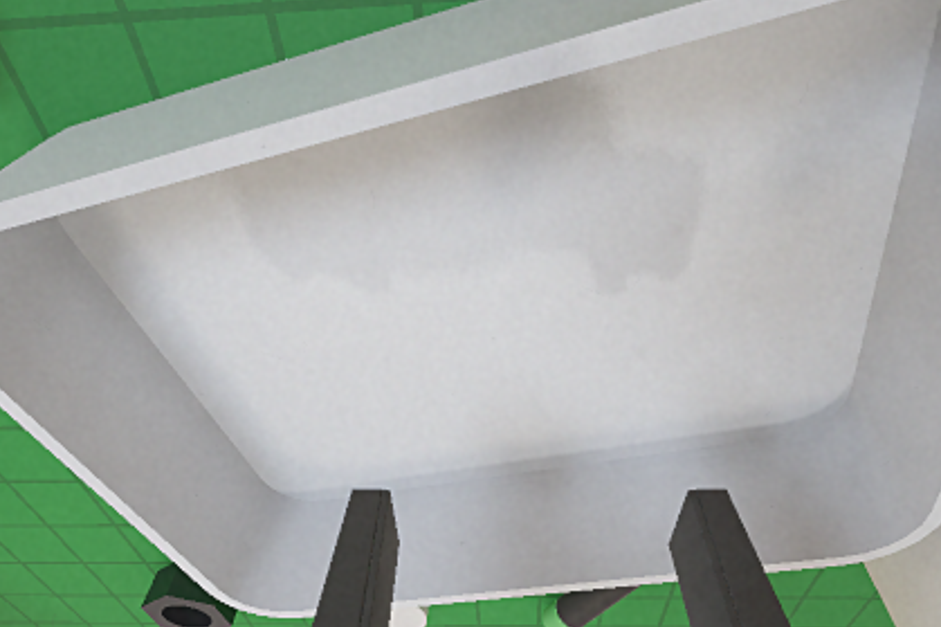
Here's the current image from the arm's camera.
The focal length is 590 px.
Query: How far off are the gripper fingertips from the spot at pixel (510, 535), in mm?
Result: 95 mm
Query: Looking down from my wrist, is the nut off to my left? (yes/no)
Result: yes
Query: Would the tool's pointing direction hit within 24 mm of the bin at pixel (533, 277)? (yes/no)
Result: yes
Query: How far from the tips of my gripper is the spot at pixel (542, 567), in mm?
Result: 87 mm
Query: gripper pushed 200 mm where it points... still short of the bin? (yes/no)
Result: no
